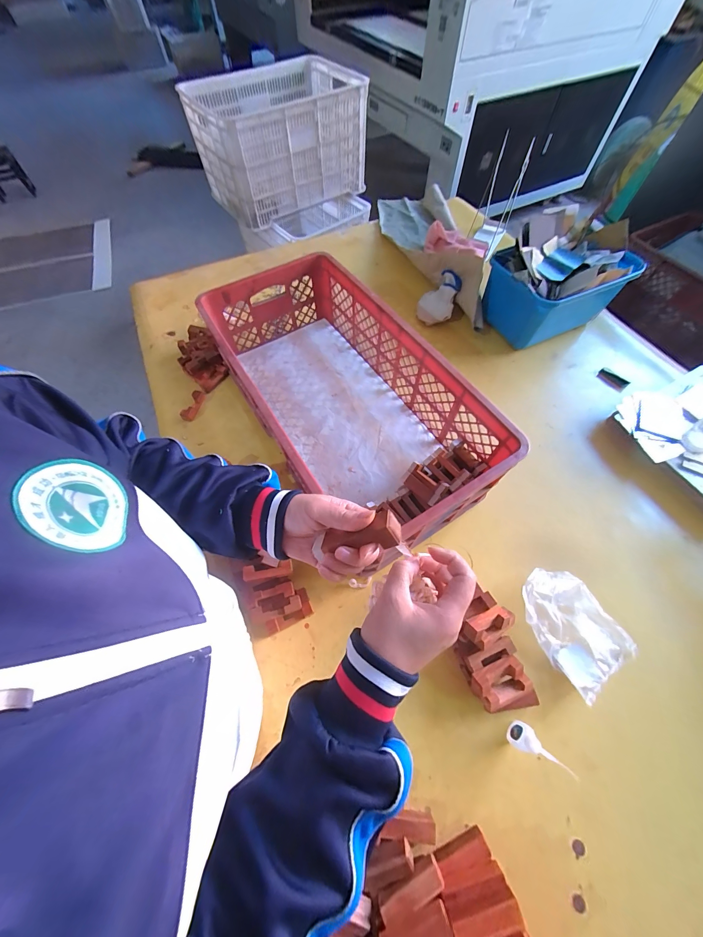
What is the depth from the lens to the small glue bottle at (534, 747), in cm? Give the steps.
Edge pixels: (516, 720), (575, 778)
Physical size across the view ≈ 11.0 cm
Size in the image = sqrt((575 - 516)^2 + (778 - 720)^2) = 83 px
Focal length ≈ 310 px
Distance from the camera = focal length * physical size / size in the image = 310 * 11.0 / 83 = 41.1 cm
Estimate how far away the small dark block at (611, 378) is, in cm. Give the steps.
Edge pixels: (597, 372), (625, 388)
Physical size across the view ≈ 8.1 cm
Size in the image = sqrt((625 - 597)^2 + (388 - 372)^2) = 32 px
Distance from the camera = focal length * physical size / size in the image = 310 * 8.1 / 32 = 78.5 cm
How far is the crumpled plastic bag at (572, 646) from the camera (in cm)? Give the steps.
Edge pixels: (528, 577), (613, 674)
Physical size across the view ≈ 21.5 cm
Size in the image = sqrt((613 - 528)^2 + (674 - 577)^2) = 129 px
Distance from the camera = focal length * physical size / size in the image = 310 * 21.5 / 129 = 51.7 cm
